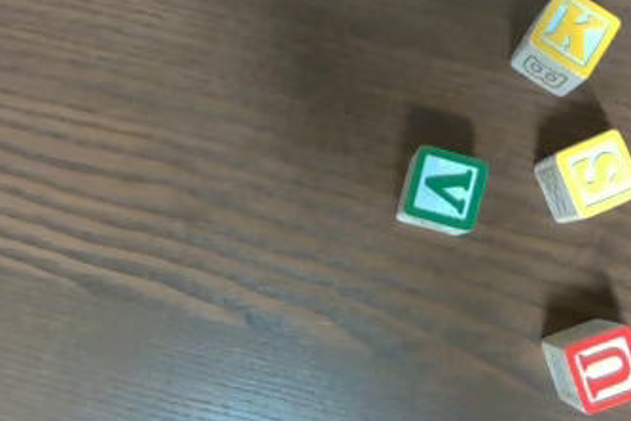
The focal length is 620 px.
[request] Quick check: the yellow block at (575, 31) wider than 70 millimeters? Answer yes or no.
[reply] no
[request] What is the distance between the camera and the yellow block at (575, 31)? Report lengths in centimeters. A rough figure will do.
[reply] approximately 26 centimeters
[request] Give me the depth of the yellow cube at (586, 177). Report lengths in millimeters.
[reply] approximately 259 millimeters
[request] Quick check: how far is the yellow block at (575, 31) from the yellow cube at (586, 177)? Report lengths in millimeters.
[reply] approximately 62 millimeters
